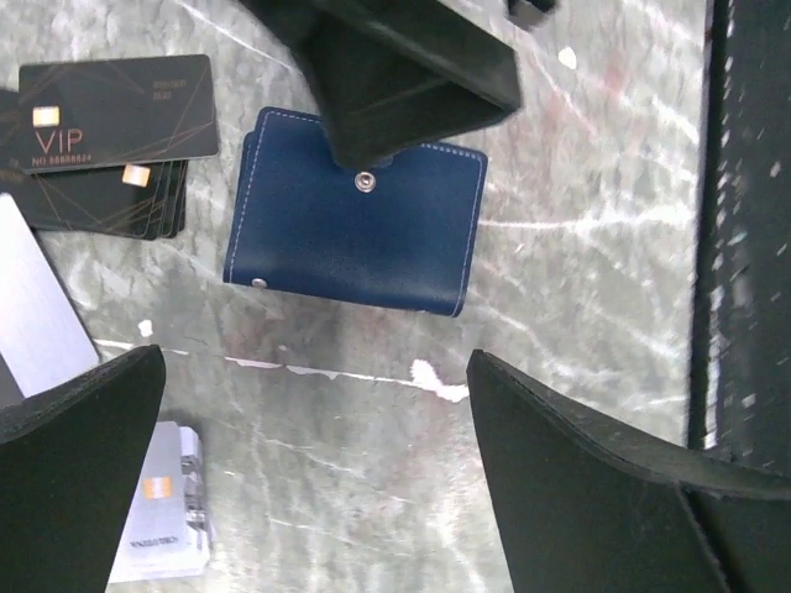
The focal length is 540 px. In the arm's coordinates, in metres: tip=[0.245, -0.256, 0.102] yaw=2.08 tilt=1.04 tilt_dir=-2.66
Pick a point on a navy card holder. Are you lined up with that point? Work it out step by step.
Navy card holder: at (346, 235)
Where the gripper would land if it went straight down: (312, 370)
Gap right in the image ≈ 0.014 m
Gap up in the image ≈ 0.058 m
Image right, in the arm's axes = (cos(yaw), sin(yaw)) = (cos(2.08), sin(2.08)) = (-0.487, 0.873)
Image up, in the arm's axes = (-sin(yaw), cos(yaw)) = (-0.873, -0.487)
Move = gap right · image right + gap up · image up = 0.014 · (-0.487, 0.873) + 0.058 · (-0.873, -0.487) = (-0.057, -0.016) m
Target = tip + move = (0.245, -0.256) + (-0.057, -0.016) = (0.188, -0.272) m
Length of the move = √((-0.057)² + (-0.016)²) = 0.059 m
Lined up (within 0.02 m)? 0.059 ≥ 0.02, so no
